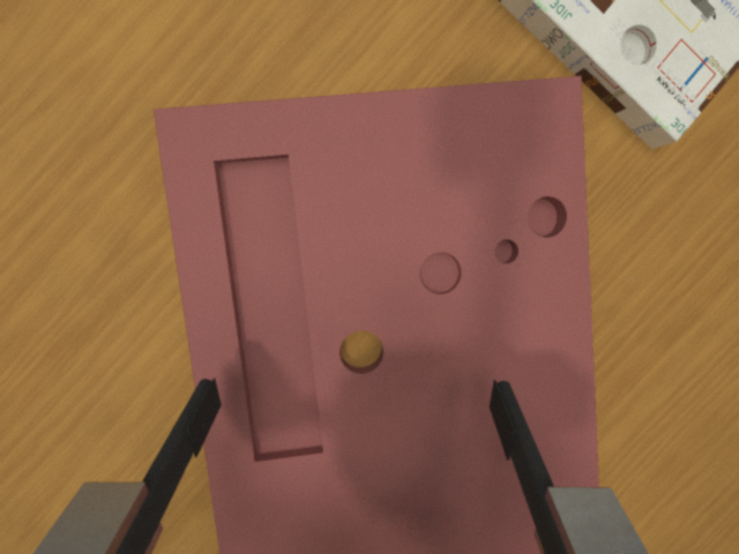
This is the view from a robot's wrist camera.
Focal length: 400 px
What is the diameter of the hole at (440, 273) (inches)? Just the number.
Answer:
0.7
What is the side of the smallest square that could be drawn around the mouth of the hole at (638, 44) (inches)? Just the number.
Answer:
0.6
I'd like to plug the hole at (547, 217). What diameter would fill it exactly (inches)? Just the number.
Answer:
0.7
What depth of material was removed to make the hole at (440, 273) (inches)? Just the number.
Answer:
0.2
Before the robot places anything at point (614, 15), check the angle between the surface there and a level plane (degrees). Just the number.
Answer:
0
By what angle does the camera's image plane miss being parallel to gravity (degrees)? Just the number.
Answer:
83
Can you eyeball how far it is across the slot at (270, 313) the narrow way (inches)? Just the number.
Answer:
1.1
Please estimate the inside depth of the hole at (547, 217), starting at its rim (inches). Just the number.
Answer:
0.3
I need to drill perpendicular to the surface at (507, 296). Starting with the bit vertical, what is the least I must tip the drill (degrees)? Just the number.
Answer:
0
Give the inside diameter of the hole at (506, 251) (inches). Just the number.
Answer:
0.4
